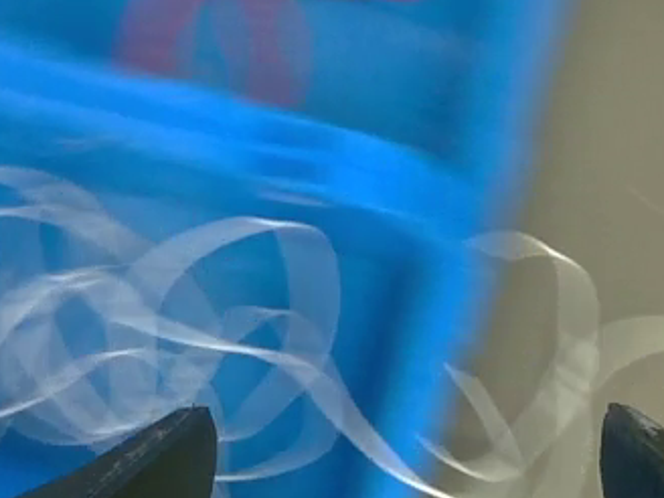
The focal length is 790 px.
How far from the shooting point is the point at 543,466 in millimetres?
324

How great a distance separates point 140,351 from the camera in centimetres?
34.5

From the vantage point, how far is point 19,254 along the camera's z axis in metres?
0.357

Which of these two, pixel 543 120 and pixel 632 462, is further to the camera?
pixel 543 120

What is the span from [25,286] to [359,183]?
0.618 ft

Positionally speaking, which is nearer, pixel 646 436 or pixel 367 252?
pixel 646 436

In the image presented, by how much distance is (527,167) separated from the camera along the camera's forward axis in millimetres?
343

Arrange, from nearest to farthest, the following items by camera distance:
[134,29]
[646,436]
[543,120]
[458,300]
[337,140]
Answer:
[646,436]
[337,140]
[458,300]
[543,120]
[134,29]

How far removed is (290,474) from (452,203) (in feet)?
0.446

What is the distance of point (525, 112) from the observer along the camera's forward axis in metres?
0.346

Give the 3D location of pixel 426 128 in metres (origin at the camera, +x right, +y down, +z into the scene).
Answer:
(0.040, -0.051, 0.340)

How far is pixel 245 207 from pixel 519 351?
0.431 feet

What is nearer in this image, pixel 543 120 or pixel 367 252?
pixel 367 252

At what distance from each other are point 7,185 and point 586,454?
276 mm

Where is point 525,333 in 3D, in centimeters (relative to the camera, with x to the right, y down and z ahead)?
(8.3, 3.6, 33.3)

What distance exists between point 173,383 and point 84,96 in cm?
14.0

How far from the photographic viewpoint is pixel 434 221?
0.890ft

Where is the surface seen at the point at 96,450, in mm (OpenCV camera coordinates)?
(-101, 87, 341)

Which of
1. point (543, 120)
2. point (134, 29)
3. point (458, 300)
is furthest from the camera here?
point (134, 29)

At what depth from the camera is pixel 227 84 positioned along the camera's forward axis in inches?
14.14

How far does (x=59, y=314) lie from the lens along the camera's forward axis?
0.352 meters

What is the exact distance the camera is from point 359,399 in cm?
31.9

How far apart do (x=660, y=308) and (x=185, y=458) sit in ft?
0.846
